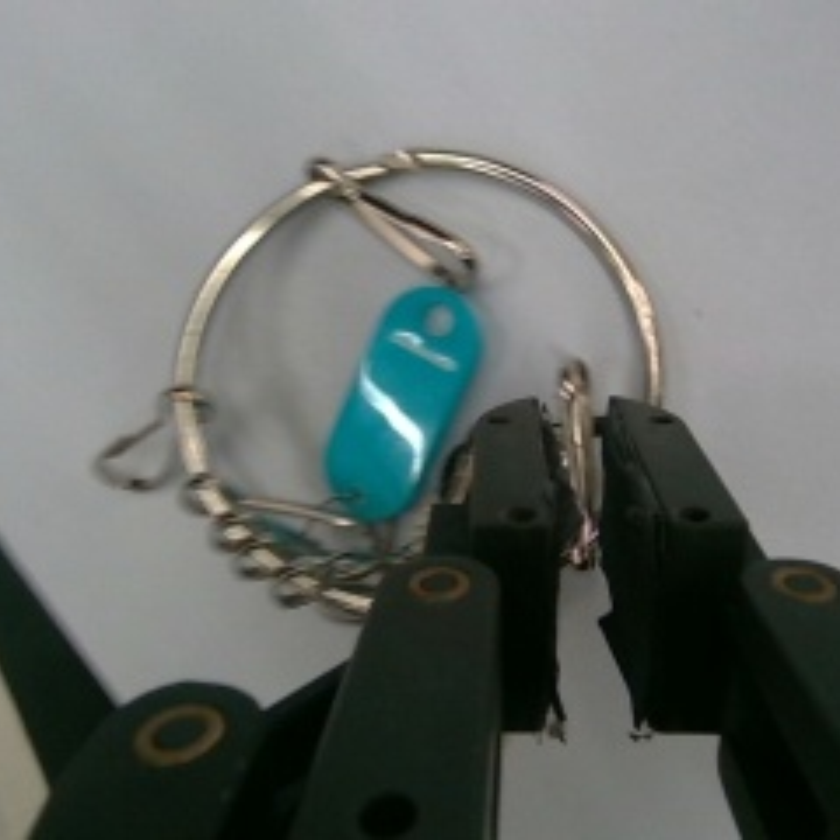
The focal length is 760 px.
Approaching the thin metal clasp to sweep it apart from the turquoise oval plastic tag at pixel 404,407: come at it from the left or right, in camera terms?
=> left
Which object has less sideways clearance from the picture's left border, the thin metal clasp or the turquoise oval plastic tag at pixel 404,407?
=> the turquoise oval plastic tag
